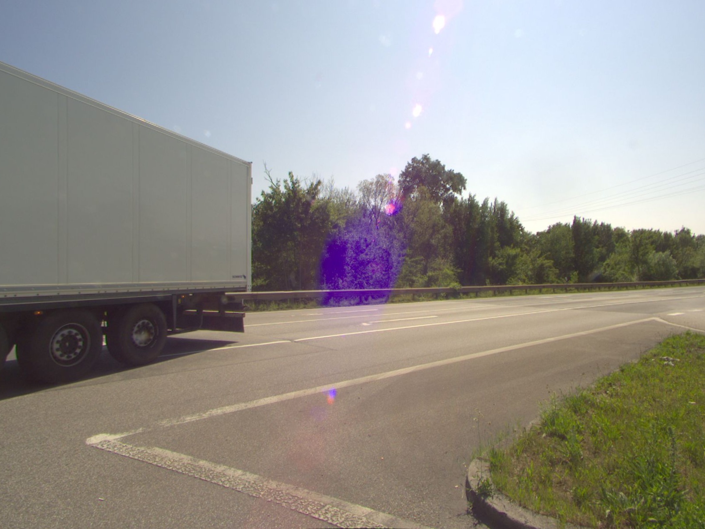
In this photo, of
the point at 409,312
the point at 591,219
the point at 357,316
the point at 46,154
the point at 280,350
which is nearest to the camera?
the point at 46,154

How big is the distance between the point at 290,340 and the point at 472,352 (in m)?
4.24

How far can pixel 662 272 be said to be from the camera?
5829 cm

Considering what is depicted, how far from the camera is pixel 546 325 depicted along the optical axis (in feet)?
43.5

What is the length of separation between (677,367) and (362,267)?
25.6 m

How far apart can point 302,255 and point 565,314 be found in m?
13.7

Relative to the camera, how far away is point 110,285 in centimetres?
672

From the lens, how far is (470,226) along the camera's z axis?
171ft

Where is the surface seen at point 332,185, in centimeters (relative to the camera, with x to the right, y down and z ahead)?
(-252, -970, 5562)

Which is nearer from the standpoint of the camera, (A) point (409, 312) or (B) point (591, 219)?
(A) point (409, 312)

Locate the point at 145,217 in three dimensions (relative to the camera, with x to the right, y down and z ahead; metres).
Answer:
(-3.49, -0.77, 7.37)

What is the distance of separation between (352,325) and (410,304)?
9298 mm

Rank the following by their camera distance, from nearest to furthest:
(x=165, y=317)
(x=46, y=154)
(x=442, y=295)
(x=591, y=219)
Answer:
(x=46, y=154)
(x=165, y=317)
(x=442, y=295)
(x=591, y=219)

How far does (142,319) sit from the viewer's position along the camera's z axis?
7408mm

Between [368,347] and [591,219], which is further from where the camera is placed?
[591,219]

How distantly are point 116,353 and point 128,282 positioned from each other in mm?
2181

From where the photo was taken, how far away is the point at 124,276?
7.01 m

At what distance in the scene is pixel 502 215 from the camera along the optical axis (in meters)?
59.6

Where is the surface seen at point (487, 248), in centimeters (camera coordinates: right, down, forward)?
(1632, -179, 5186)

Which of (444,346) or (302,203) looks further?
(302,203)

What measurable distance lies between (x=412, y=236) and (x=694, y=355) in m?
49.1

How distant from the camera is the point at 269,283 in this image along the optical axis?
26.5 m

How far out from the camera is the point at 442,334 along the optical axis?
36.4 ft
